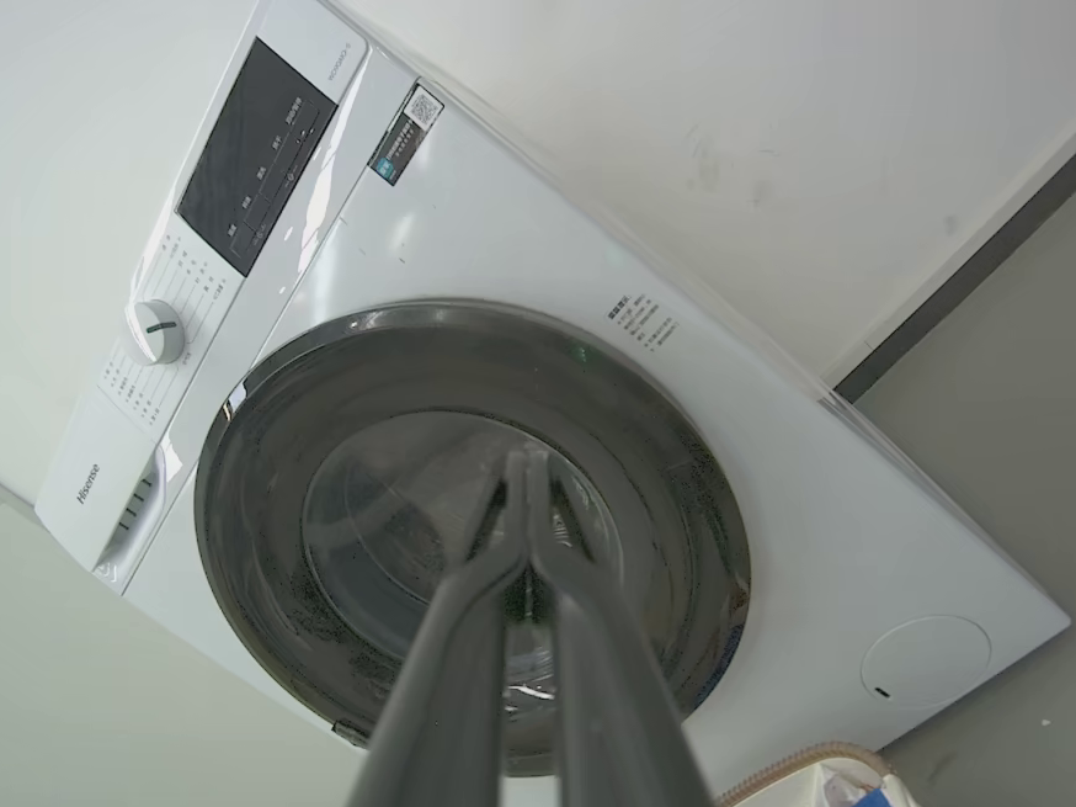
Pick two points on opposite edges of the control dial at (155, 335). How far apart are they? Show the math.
Actual size ~ 5.4 cm
Edge pixels: (153, 300), (158, 364)
Size in the image = sqrt((158 - 153)**2 + (364 - 300)**2) = 64 px
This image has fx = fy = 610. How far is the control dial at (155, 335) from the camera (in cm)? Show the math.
Depth = focal length * actual size / size in the image = 610 * 5.4 / 64 = 51.5 cm
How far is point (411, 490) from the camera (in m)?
0.572
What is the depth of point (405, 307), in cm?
43.0
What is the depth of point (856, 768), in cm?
48.7
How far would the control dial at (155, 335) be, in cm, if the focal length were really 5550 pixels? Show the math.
Depth = focal length * actual size / size in the image = 5550 * 5.4 / 64 = 468.3 cm
